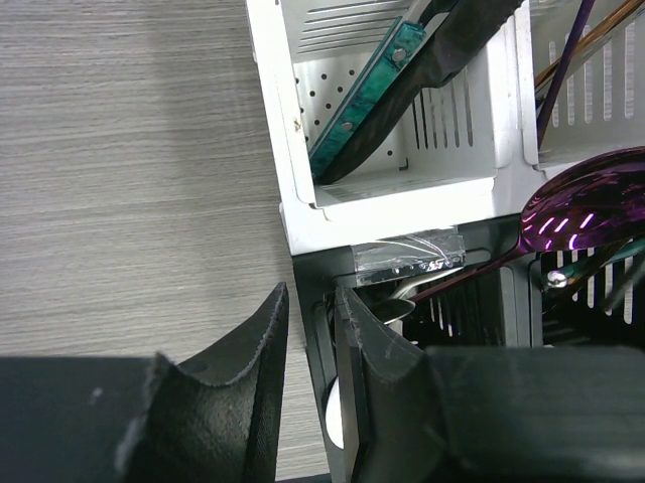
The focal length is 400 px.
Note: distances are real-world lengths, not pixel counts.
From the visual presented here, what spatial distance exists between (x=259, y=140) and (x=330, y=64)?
6.9cm

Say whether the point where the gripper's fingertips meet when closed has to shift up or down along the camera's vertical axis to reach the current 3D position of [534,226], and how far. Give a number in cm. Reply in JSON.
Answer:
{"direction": "up", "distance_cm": 2.5}

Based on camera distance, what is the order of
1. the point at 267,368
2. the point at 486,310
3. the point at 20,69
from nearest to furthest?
the point at 267,368 → the point at 486,310 → the point at 20,69

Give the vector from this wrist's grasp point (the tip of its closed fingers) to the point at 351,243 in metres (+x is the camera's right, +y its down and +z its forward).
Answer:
(0.014, -0.019, 0.006)

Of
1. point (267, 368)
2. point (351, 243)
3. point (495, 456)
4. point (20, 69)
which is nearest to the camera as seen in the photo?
point (495, 456)

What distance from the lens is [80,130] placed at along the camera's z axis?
24.9 centimetres

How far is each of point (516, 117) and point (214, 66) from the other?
7.35 inches

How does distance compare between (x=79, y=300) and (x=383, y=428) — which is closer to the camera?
(x=383, y=428)

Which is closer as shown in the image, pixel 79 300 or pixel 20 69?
pixel 20 69

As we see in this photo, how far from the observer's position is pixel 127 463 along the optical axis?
0.093ft

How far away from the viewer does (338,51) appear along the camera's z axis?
0.25 m

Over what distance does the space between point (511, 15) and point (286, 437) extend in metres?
0.31

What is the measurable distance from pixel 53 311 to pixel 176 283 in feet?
0.28

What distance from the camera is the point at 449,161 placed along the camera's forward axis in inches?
8.09

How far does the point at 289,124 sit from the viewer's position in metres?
0.15

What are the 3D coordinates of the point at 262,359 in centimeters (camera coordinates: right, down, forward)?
(-1.2, 2.3, 8.0)

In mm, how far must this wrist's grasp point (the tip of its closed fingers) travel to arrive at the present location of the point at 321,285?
9

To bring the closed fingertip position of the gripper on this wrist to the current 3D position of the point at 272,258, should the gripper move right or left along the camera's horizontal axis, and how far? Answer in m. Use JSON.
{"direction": "left", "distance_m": 0.033}

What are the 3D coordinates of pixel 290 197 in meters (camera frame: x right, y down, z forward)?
(-0.012, -0.017, 0.150)

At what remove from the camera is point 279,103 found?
145 millimetres

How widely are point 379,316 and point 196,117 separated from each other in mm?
179

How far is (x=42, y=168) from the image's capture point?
25.0cm

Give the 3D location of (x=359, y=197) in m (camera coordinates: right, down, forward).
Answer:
(0.015, -0.019, 0.163)

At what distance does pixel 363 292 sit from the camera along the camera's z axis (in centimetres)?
17.0

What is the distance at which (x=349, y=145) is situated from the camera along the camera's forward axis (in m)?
0.22

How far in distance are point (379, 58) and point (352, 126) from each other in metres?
0.04

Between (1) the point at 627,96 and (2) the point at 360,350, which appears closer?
(2) the point at 360,350
